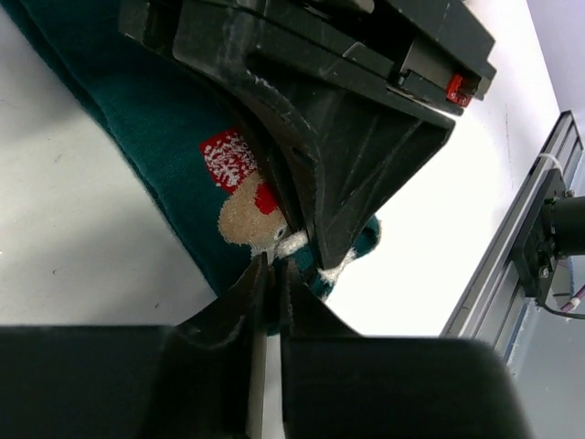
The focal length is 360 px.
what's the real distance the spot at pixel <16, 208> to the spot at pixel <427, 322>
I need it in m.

0.231 meters

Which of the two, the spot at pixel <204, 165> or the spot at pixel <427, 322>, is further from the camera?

the spot at pixel <427, 322>

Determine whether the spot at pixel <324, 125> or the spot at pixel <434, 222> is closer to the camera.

the spot at pixel <324, 125>

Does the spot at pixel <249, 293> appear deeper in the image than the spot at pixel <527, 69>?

no

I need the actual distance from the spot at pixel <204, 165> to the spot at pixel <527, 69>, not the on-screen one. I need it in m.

0.507 meters

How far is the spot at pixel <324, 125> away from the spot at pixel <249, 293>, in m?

0.050 meters

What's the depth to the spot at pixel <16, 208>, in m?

0.108 meters

